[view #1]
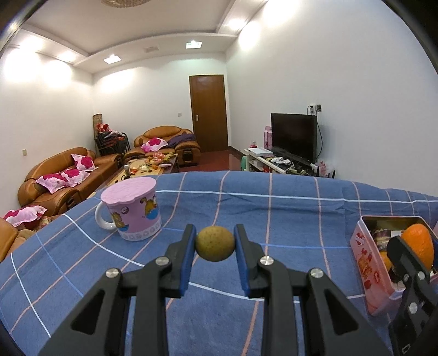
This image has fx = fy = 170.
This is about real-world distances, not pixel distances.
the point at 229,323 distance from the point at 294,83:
209.6 centimeters
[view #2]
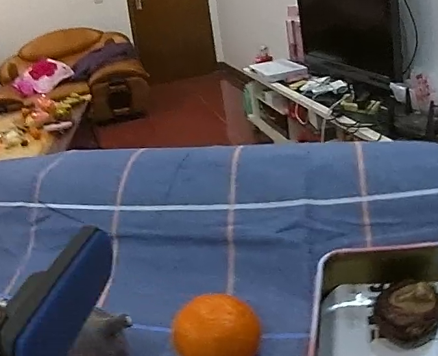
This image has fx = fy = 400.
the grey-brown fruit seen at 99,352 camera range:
18.4 centimeters
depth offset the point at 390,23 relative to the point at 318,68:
-59.3 centimeters
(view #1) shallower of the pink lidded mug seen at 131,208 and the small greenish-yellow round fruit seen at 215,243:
the small greenish-yellow round fruit
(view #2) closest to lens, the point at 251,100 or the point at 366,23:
the point at 366,23
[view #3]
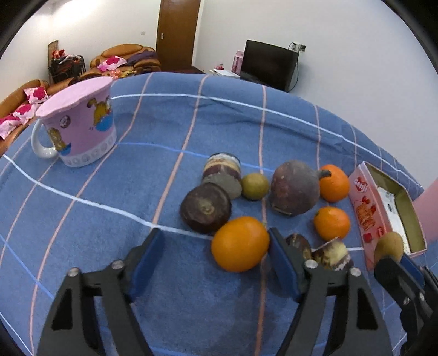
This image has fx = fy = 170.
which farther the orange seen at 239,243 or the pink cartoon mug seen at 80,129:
the pink cartoon mug
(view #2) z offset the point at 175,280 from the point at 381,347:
7.5 centimeters
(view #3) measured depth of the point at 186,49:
292.3 centimeters
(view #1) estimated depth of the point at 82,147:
291.7 centimeters
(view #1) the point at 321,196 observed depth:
25.1 centimeters
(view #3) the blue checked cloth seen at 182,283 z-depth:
9.9 centimeters
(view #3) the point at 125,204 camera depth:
12.9 centimeters
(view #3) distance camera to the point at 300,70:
108.0 centimeters
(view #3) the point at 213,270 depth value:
10.9 centimeters
